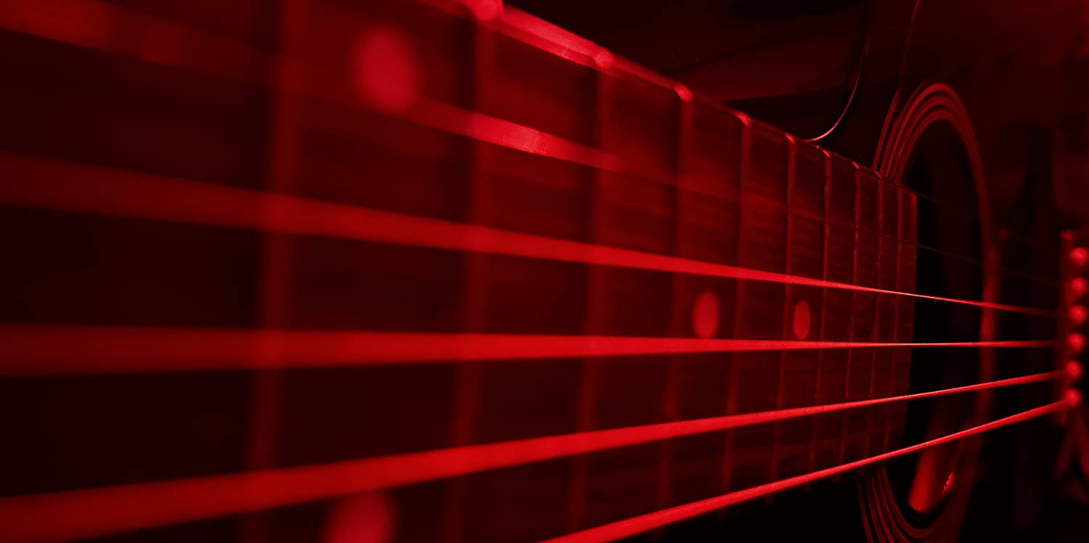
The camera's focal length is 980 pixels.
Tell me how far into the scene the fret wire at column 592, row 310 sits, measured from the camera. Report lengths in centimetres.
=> Approximately 11.2 cm
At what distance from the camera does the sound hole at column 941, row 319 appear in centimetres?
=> Approximately 23.4 cm
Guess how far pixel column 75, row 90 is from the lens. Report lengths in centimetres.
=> Approximately 7.6 cm
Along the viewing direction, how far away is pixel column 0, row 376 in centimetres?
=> Approximately 7.4 cm
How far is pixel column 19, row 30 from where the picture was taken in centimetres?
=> Approximately 7.4 cm
